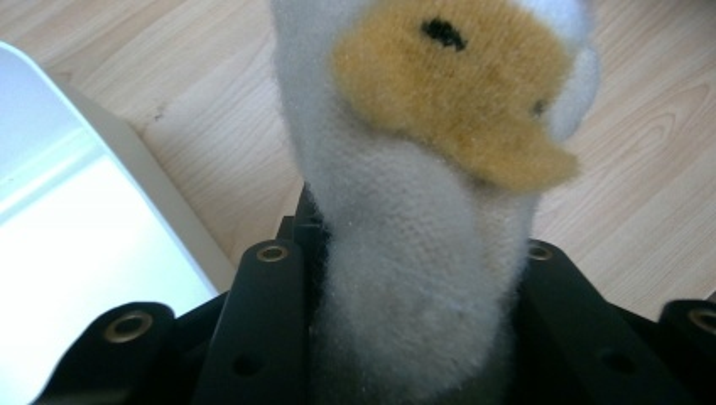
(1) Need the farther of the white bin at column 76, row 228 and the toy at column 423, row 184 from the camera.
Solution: The white bin.
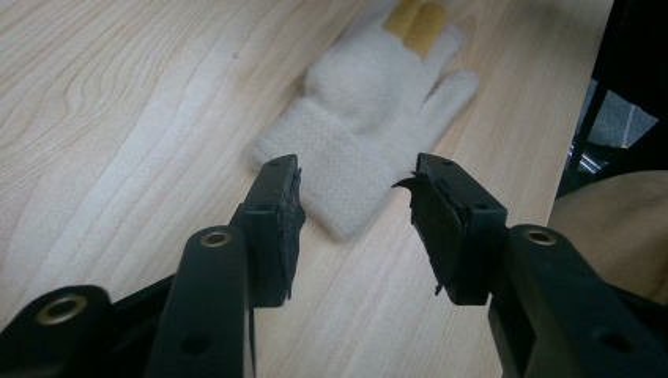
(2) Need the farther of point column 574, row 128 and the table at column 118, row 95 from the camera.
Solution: Point column 574, row 128.
